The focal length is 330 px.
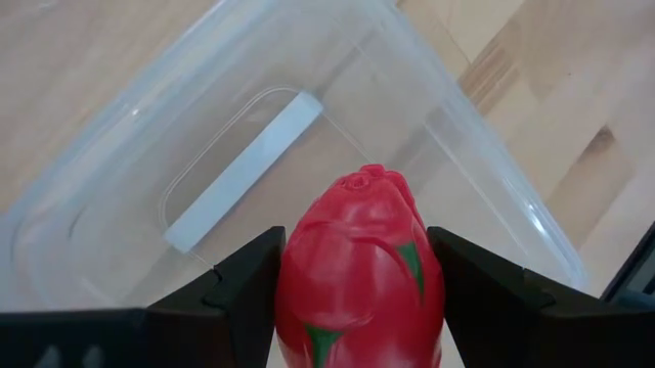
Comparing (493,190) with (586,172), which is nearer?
(493,190)

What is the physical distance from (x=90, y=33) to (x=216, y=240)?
87 millimetres

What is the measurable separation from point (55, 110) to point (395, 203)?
11.9 cm

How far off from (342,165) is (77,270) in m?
0.111

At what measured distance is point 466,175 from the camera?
0.563 ft

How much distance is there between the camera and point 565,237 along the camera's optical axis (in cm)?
20.2

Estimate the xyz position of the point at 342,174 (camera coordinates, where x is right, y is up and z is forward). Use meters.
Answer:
(0.005, 0.006, 0.150)

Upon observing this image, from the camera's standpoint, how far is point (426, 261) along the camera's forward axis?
0.280 feet

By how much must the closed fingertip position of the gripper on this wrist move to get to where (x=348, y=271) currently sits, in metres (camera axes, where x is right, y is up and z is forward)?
(-0.006, -0.001, -0.032)

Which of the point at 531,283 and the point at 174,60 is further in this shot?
the point at 174,60

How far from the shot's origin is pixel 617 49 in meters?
0.194

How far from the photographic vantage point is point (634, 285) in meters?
0.231

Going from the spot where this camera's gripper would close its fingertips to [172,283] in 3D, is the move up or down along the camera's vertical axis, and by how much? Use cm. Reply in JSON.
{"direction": "down", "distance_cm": 2.0}

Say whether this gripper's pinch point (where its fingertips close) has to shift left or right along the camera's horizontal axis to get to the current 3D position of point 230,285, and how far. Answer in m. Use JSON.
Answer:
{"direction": "left", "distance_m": 0.030}

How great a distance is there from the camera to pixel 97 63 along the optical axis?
0.115 m

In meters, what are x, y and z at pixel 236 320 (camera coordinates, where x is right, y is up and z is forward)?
(-0.018, -0.026, 0.063)

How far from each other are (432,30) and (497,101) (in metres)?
0.052

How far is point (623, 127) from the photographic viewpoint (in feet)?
0.672

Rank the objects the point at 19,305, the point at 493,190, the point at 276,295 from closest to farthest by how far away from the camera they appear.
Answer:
the point at 276,295
the point at 19,305
the point at 493,190

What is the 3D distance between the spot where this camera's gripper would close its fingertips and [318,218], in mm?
30

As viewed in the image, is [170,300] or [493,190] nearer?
[170,300]

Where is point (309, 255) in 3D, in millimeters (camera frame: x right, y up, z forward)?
(-5, -16, 80)

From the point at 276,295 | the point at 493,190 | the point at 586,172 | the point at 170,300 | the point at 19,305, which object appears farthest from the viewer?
the point at 586,172

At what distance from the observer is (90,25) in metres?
0.113

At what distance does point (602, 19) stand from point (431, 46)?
0.116m

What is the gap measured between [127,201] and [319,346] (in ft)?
0.309

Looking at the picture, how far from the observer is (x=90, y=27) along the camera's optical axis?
113 mm
